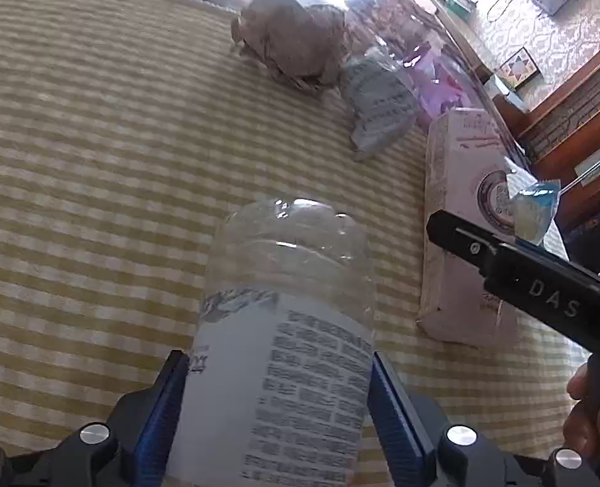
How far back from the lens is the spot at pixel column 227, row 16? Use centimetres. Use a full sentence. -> From the look of it, the spot at pixel column 227, row 16 is 26.4 centimeters from the camera.
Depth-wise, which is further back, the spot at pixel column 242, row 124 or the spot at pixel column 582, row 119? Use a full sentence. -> Seen from the camera, of the spot at pixel column 242, row 124 and the spot at pixel column 582, row 119 the further one is the spot at pixel column 582, row 119.
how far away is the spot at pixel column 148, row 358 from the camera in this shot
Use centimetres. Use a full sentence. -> The spot at pixel column 148, row 358 appears at a camera distance of 12.3 centimeters.
